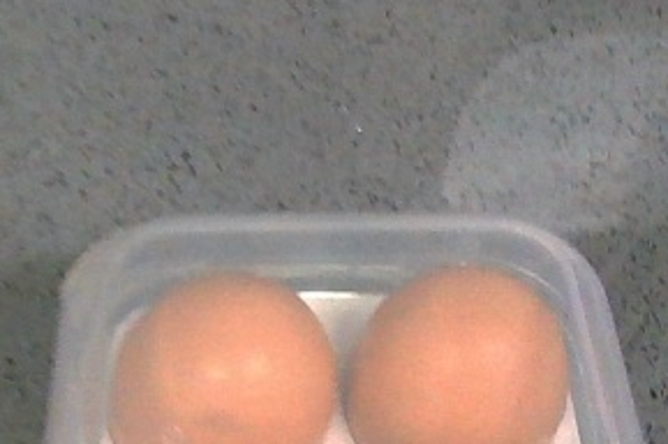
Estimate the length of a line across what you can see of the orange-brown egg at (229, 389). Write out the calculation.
Real size ≈ 3.7 cm
Edge pixels: (112, 389), (334, 389)
Apparent size = 334 - 112 = 222 px
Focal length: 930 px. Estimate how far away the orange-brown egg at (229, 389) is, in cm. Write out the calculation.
Distance from the camera = focal length · real size / apparent size = 930 · 3.7 / 222 = 15.5 cm
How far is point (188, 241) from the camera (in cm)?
15.7
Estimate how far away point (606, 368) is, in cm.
15.9
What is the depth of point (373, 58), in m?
0.278
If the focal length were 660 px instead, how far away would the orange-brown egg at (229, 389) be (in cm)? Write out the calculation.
Distance from the camera = focal length · real size / apparent size = 660 · 3.7 / 222 = 11.0 cm
